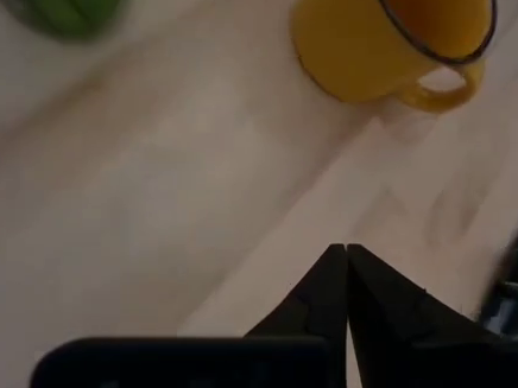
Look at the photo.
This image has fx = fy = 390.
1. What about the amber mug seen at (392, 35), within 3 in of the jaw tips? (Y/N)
N
